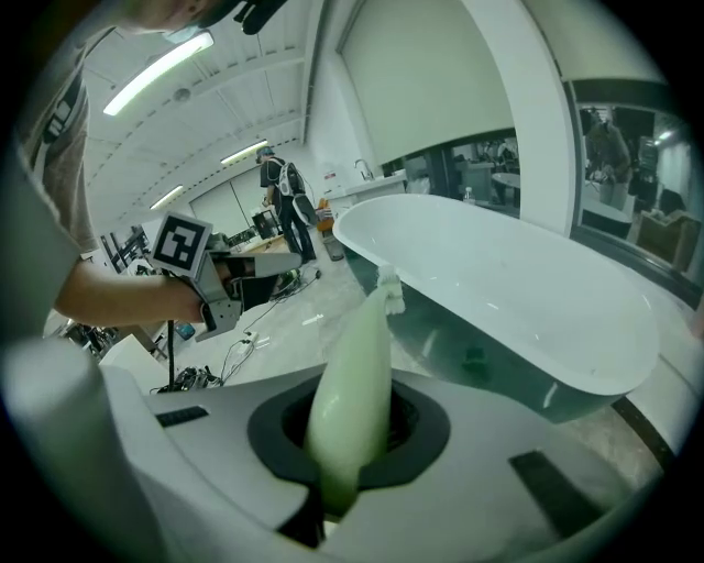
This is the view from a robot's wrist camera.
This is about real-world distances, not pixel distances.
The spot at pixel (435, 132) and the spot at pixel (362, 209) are 29.3 in apart.
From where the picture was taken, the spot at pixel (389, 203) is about 38.7 in away.
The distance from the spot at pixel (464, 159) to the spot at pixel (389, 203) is 27.9 in.
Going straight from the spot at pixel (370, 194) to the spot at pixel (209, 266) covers 44.8 in.
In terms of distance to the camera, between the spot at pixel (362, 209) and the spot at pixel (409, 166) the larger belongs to the spot at pixel (409, 166).
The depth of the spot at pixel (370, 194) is 43.0 in.
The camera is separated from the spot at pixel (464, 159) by 36.2 in.
